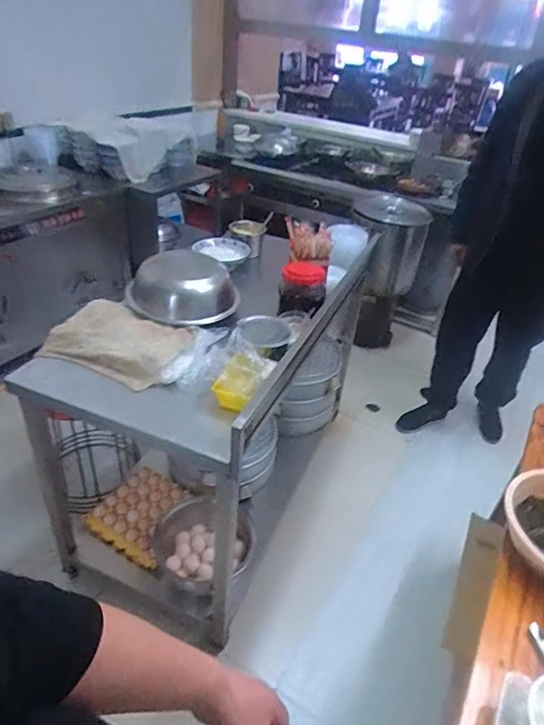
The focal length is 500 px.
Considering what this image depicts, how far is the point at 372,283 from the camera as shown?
2.847 meters

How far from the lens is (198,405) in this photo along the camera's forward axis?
1.144 m

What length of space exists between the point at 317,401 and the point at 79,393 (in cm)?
107.8

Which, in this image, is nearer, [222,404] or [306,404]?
[222,404]

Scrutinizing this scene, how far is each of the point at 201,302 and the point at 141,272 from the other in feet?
0.779

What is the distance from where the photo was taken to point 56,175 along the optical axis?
2348 millimetres

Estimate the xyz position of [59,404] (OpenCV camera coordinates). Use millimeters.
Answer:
(-480, 95, 1132)

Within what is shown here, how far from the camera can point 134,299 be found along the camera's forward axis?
4.551ft

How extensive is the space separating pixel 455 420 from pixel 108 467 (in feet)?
5.180

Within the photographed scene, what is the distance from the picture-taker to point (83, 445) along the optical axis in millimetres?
2061

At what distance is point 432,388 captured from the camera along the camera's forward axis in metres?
2.403

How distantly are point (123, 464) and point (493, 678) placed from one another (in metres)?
1.623

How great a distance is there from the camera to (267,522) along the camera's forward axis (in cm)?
170.9

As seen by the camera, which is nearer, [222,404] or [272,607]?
[222,404]

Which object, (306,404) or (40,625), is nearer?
(40,625)

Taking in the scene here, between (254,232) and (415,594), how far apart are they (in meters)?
1.388

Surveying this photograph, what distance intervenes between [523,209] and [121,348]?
5.311 ft

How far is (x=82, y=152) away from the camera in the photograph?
2.550 m

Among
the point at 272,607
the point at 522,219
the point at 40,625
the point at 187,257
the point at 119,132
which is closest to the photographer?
the point at 40,625

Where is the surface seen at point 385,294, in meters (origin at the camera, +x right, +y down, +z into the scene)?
(0.648, -0.391, 2.859)

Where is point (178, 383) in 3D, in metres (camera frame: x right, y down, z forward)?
(-0.216, 0.049, 1.161)

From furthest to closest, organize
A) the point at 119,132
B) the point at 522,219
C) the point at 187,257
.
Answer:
the point at 119,132 > the point at 522,219 > the point at 187,257

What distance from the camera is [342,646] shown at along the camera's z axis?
1.544 metres
